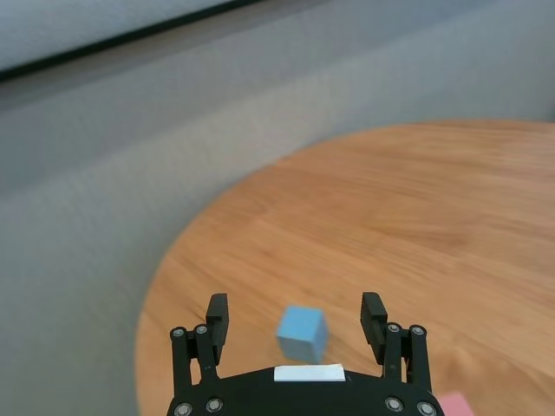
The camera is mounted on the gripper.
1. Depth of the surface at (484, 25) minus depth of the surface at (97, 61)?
approx. 30.0 cm
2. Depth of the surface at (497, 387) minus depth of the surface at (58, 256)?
approx. -26.8 cm
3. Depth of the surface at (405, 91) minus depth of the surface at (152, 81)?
approx. 22.5 cm
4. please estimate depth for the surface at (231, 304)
approx. 34.1 cm
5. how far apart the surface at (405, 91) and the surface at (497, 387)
approx. 59.8 cm
